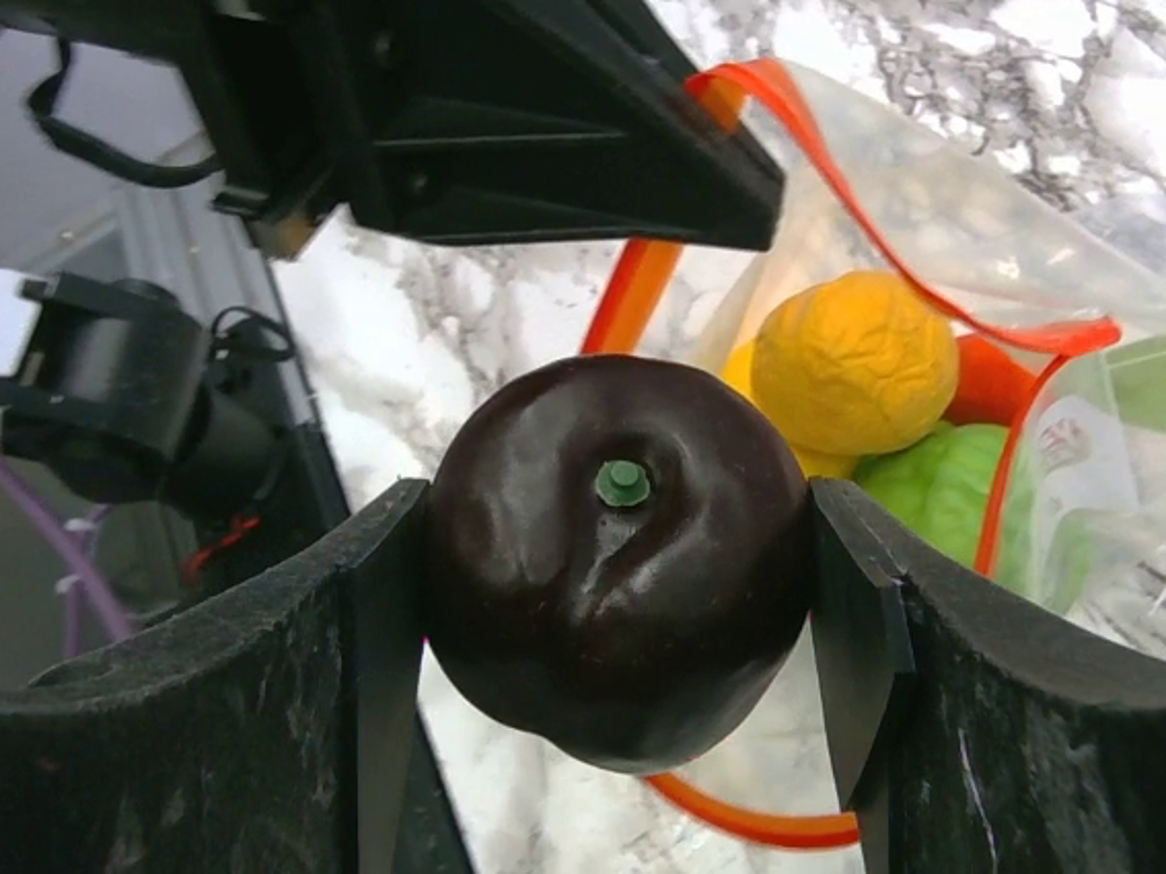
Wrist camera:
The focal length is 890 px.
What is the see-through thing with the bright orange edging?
A clear plastic bag
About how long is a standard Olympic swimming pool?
50 metres
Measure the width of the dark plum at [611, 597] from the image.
5.7 cm
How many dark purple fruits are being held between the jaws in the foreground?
There is one.
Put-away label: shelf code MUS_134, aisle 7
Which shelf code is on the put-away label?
MUS_134
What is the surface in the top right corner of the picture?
A white and grey marbled surface
